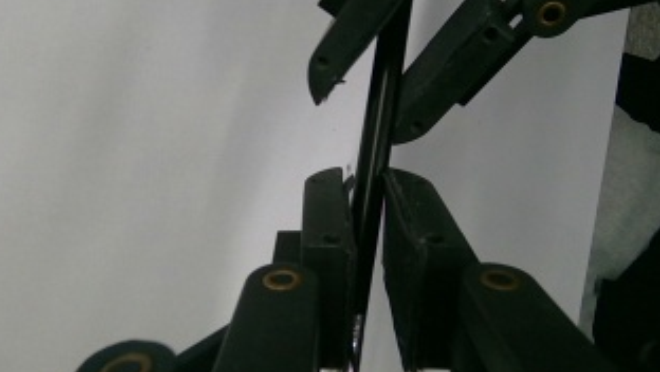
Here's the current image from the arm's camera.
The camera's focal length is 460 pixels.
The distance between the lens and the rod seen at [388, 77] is 4 in.
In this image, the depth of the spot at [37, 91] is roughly 7 in.
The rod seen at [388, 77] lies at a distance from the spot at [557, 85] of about 5 in.
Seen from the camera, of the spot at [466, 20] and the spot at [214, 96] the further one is the spot at [214, 96].
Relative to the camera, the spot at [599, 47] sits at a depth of 8 in.
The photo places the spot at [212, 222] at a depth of 7 in.
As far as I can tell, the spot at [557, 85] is 8 in from the camera.
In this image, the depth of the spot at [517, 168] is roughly 7 in.
